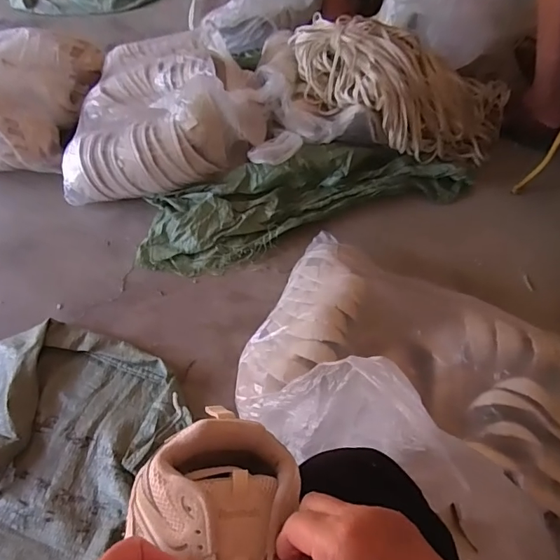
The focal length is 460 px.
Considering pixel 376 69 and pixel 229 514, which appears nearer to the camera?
pixel 229 514

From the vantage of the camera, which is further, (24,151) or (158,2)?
(158,2)

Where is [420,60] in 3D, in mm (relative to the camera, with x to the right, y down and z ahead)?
(302, -474, 1065)

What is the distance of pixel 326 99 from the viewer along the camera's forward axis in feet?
3.521

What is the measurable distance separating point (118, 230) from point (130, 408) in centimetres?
45.8

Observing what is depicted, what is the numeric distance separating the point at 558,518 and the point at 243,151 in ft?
2.932

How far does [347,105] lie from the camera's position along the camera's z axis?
41.59 inches

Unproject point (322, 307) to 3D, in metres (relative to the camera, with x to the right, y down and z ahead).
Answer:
(0.062, 0.042, 0.702)

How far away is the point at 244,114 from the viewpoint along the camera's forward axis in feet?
3.625

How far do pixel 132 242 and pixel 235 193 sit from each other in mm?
263

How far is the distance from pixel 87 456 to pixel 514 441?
0.649m

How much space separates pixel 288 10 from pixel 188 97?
0.633 metres

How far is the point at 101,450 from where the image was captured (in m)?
0.747

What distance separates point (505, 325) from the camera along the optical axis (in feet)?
2.353

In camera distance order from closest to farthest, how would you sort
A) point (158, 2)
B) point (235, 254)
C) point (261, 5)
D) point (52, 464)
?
1. point (52, 464)
2. point (235, 254)
3. point (261, 5)
4. point (158, 2)

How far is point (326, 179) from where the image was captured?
110.4cm

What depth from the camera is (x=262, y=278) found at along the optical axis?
0.985 metres

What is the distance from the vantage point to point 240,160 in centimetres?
108.7

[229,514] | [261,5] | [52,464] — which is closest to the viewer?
[229,514]

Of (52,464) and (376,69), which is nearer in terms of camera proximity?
(52,464)

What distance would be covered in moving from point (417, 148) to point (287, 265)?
0.420 meters

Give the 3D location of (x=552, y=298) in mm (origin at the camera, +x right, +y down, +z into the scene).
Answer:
(542, 41, 967)

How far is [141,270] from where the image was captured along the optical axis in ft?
3.204
